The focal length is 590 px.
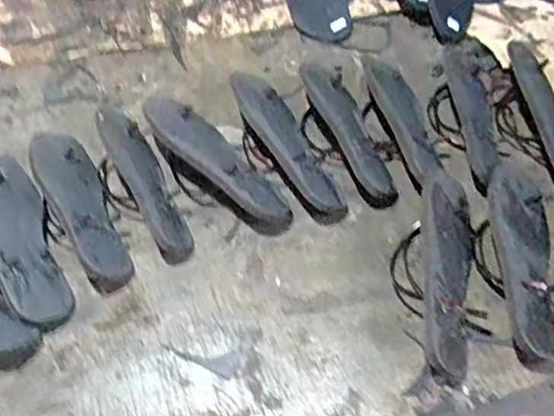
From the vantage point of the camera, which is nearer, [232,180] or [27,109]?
[232,180]

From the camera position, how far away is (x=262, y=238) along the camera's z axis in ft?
2.435

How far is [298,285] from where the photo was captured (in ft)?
2.305

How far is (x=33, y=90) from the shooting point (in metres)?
0.922

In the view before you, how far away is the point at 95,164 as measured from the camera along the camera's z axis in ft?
2.666

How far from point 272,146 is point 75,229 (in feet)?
0.866

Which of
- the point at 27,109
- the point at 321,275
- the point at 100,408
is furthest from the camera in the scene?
the point at 27,109

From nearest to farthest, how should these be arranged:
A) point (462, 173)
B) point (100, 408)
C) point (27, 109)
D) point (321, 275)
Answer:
point (100, 408) → point (321, 275) → point (462, 173) → point (27, 109)

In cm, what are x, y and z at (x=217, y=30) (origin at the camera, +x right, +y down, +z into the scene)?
(-9.9, -29.4, 97.8)

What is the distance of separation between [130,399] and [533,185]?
54.9 cm

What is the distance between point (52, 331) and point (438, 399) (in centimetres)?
43.2

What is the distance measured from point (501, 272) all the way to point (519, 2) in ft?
1.715

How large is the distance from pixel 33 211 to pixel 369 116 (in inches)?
18.64

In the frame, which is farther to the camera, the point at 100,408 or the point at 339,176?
the point at 339,176

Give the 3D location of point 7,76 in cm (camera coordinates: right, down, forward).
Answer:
(-42.8, -20.8, 93.9)

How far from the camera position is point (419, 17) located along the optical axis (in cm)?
96.1

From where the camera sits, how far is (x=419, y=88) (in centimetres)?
87.2

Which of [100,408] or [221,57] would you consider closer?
[100,408]

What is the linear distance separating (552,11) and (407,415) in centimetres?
69.1

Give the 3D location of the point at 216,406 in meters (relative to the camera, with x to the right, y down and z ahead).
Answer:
(-0.064, 0.209, 0.623)

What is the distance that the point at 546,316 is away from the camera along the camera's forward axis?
0.643 meters

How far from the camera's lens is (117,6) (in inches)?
39.68

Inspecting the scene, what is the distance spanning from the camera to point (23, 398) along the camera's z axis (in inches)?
24.89
